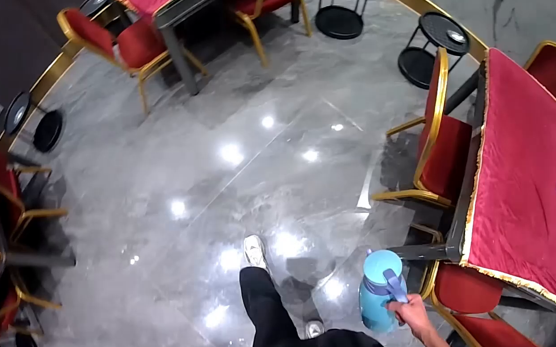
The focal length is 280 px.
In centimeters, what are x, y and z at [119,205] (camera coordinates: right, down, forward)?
(-91.7, 16.3, 139.3)

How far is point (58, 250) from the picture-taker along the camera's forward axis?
1.374 metres

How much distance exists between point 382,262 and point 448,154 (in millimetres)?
757

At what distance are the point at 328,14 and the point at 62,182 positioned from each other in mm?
2138

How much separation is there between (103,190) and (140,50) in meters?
0.833

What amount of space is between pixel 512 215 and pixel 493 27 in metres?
1.415

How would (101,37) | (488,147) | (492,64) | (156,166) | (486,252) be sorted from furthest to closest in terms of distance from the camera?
(156,166) > (101,37) > (492,64) > (488,147) > (486,252)

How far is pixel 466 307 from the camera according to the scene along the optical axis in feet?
2.995

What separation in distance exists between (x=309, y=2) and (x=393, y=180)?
149.9cm

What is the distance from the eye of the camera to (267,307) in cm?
84.2

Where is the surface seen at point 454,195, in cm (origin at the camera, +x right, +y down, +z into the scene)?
(80.2, 8.2, 106.9)

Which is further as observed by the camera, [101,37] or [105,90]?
[105,90]

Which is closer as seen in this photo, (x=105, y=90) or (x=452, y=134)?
(x=452, y=134)

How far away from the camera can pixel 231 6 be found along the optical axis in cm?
164.4

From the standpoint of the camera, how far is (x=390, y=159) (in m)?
1.486

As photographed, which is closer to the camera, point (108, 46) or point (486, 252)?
point (486, 252)

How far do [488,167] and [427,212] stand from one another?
2.339 ft

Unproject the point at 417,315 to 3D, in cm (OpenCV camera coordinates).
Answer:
(28.4, 28.7, 45.4)

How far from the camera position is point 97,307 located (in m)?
1.188

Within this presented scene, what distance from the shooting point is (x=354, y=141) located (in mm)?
1510

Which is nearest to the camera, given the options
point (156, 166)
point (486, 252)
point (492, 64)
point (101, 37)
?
point (486, 252)

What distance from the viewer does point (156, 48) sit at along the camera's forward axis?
1.240 m

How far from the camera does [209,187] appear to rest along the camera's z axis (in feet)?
4.823
